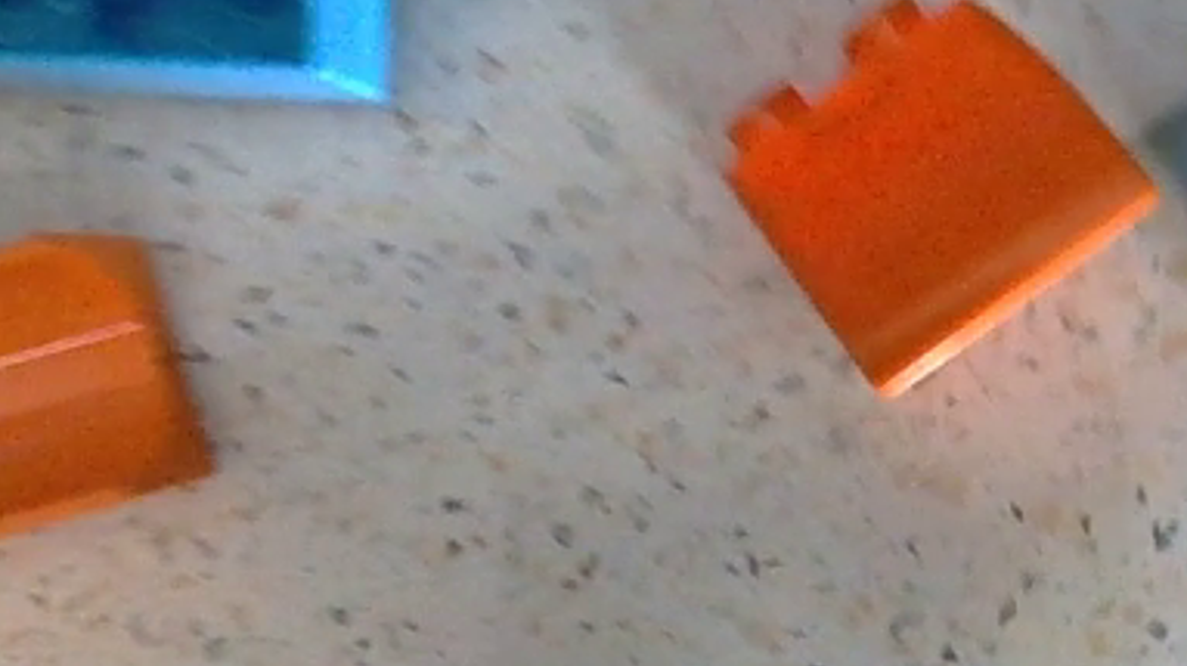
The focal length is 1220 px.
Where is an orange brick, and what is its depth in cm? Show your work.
Position in the image: (949, 178)
Opposite edges: (795, 274), (1062, 77)
Span in pixels = √((1062 − 795)² + (274 − 77)²) = 332 px
Actual span ≈ 3.2 cm
Depth = focal length × actual span / span in pixels = 1220 × 3.2 / 332 = 11.8 cm
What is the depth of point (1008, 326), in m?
0.14
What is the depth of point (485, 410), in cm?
15.1
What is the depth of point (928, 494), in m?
0.15
